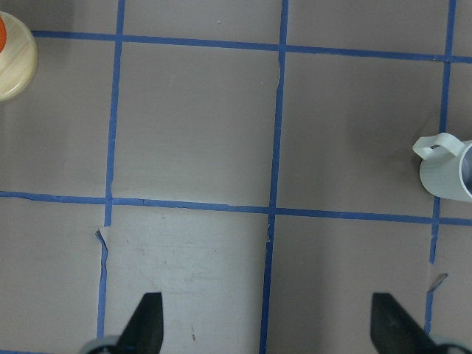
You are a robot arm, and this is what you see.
Shift the hand to face the cup at (446, 164): how much over and up or down in meters? Roughly is fine. Answer: 0.25 m right, 0.05 m up
Distance from the jaw tips to the cup at (446, 164) along the approach axis in meters? Roughly is fine. Answer: 0.27 m
